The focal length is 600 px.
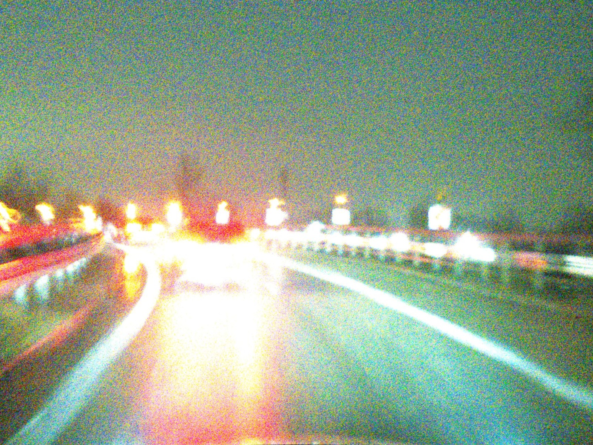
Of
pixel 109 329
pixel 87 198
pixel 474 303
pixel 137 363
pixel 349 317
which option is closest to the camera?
pixel 137 363

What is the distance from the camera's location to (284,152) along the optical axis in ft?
106

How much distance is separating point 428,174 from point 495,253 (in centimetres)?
430

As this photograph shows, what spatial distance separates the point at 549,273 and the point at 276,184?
70.2 ft

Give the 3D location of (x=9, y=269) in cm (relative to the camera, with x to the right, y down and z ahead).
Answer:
(-349, 55, 728)

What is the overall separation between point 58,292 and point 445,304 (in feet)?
22.2

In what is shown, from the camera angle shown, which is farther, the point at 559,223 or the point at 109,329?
the point at 559,223

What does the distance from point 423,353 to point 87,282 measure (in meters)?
7.98

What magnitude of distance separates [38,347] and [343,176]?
19.2 metres

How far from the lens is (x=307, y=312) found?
31.5 feet

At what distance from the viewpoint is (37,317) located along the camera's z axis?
7.89m

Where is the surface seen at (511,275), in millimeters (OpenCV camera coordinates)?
(5020, 1177, 13993)

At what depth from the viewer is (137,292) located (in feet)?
38.4

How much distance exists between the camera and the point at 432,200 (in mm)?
17554

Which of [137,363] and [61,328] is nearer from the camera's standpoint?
[137,363]

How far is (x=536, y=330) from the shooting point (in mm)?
7995

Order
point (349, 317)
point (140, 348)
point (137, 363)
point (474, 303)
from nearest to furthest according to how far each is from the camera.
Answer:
1. point (137, 363)
2. point (140, 348)
3. point (349, 317)
4. point (474, 303)

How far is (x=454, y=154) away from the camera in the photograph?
17277mm

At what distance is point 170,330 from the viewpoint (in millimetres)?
7734

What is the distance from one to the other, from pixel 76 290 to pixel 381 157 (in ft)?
54.1

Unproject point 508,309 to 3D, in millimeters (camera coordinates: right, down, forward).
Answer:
(3478, 1357, 9838)

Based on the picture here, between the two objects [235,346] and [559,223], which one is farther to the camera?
[559,223]

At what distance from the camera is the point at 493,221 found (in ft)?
55.5
